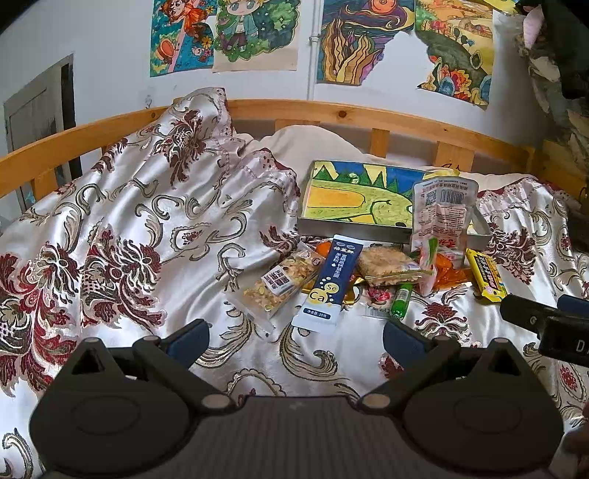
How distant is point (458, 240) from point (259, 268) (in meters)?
0.277

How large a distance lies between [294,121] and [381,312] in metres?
0.569

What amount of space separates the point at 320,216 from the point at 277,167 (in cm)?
15.0

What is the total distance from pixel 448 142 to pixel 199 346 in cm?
75.6

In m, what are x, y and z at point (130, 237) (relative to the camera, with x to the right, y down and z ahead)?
(-0.209, -0.024, 0.299)

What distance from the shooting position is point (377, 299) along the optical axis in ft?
1.024

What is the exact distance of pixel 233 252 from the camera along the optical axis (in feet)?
1.085

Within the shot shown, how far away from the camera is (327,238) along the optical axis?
44.8cm

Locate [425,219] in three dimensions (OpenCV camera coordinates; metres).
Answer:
(0.170, -0.048, 0.330)

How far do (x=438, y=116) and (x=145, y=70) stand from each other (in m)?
0.952

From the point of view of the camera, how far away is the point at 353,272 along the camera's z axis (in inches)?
13.84

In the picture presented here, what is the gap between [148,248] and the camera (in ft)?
1.026

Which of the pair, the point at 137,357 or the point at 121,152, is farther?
the point at 121,152

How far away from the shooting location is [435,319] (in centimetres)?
27.9

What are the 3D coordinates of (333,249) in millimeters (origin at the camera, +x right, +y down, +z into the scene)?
(50, -9, 367)

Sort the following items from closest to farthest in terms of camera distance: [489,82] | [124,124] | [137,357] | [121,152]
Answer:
[137,357] → [121,152] → [124,124] → [489,82]

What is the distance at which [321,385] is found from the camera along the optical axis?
0.703 ft

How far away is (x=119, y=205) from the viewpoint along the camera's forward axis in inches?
11.27

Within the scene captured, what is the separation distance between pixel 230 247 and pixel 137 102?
813 mm

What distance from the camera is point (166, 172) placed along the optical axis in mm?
383

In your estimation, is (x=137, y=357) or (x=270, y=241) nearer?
(x=137, y=357)

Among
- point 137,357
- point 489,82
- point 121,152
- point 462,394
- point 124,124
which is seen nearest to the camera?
point 462,394

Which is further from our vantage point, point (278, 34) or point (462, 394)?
point (278, 34)
